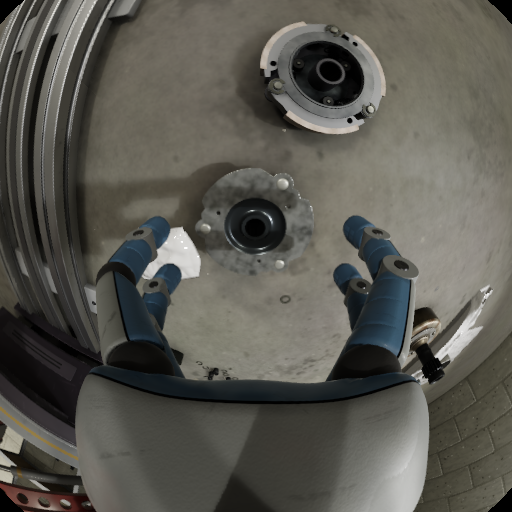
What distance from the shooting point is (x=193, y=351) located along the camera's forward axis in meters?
0.327

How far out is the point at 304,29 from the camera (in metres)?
0.087

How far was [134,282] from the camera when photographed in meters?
0.079

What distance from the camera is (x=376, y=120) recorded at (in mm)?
144

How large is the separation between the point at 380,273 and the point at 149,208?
0.209m

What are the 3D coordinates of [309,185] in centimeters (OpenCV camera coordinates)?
(5.0, -6.6, 18.3)

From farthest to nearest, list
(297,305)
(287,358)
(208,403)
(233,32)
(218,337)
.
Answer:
(287,358) > (218,337) > (297,305) > (233,32) > (208,403)

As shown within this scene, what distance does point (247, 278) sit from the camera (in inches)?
9.44

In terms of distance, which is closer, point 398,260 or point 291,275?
point 398,260

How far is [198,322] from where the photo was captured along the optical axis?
28.3 centimetres

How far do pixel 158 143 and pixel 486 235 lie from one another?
0.500 meters

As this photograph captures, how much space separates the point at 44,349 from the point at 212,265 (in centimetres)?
40.0

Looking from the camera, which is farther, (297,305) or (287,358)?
(287,358)

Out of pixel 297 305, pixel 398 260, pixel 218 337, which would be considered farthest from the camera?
pixel 218 337

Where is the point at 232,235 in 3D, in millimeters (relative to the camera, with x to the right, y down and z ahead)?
(-21, -18, 181)

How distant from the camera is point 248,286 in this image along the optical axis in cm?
24.6

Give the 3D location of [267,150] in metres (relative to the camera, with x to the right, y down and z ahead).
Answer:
(0.010, -0.093, 0.167)

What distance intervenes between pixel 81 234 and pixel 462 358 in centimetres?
122.2

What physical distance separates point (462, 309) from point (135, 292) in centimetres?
57.5

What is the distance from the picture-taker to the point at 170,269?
137mm

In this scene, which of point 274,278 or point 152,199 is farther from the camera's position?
point 274,278

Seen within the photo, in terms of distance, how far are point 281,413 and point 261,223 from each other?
7.06 inches

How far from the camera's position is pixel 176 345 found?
31.9 centimetres
